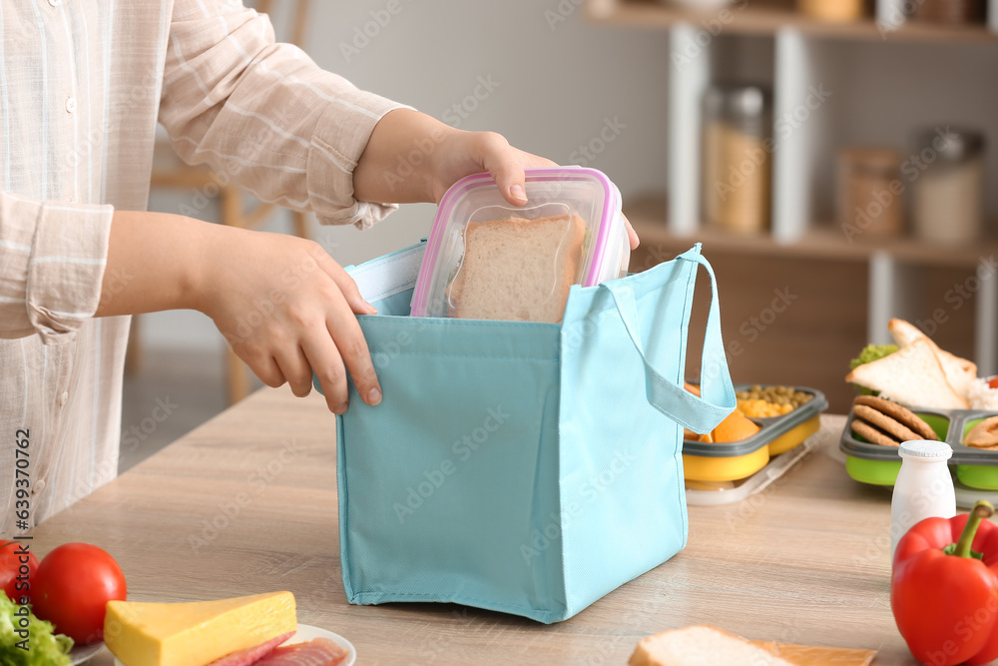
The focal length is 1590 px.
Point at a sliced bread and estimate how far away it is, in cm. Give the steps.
Position in the image: (518, 269)
Edge pixels: (449, 300), (585, 236)
Apparent size = √((585 - 449)² + (300 - 236)²) = 150 px
Physical size ≈ 10.6 cm
Depth = focal length · physical size / apparent size = 1590 · 10.6 / 150 = 112.4 cm
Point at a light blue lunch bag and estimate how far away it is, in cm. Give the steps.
Position in the image: (522, 444)
Edge pixels: (342, 537), (720, 342)
Apparent size = √((720 - 342)² + (537 - 342)²) = 425 px
Physical size ≈ 28.4 cm
Depth = focal length · physical size / apparent size = 1590 · 28.4 / 425 = 106.2 cm
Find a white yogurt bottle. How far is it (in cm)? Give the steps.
Position in the image: (921, 487)
Edge pixels: (892, 563), (936, 441)
Apparent size = √((936 - 892)² + (563 - 441)²) = 130 px
Physical size ≈ 8.9 cm
Depth = focal length · physical size / apparent size = 1590 · 8.9 / 130 = 108.9 cm
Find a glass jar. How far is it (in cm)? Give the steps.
Position in the image: (737, 158)
Edge pixels: (737, 86), (741, 234)
Apparent size = √((741 - 737)² + (234 - 86)²) = 148 px
Physical size ≈ 21.5 cm
Depth = focal length · physical size / apparent size = 1590 · 21.5 / 148 = 231.0 cm
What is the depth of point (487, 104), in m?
2.775
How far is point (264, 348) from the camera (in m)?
1.046
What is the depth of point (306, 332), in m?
1.036
